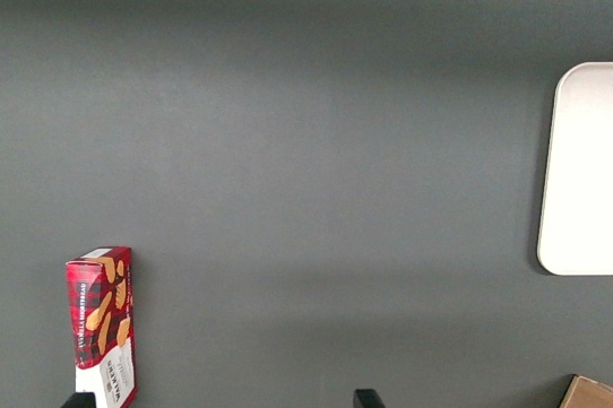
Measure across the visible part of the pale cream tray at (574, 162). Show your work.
Physical size ≈ 25.3 cm
Edges: (574, 67), (574, 275)
Apparent size = 275 − 67 = 208 px
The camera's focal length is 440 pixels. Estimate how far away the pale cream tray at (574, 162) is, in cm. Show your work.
Distance = focal length × physical size ÷ apparent size = 440 × 25.3 ÷ 208 = 53.5 cm
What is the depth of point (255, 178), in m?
0.532
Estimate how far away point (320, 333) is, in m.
0.564
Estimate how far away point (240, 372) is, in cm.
57.1
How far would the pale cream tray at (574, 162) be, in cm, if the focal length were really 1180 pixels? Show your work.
Distance = focal length × physical size ÷ apparent size = 1180 × 25.3 ÷ 208 = 143.5 cm
